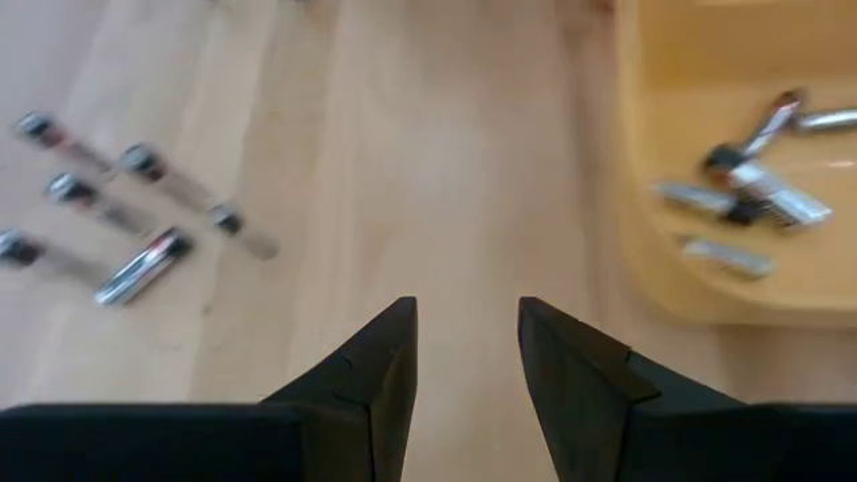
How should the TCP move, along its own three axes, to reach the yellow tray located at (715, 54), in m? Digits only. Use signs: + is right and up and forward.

[0.122, 0.071, 0.123]

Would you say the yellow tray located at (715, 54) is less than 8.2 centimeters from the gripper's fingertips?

nope

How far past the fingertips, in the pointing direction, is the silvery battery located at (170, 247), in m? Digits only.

0.118

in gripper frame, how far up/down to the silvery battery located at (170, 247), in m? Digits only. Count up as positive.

-0.024

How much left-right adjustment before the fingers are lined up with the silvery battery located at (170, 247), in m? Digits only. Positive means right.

-0.150

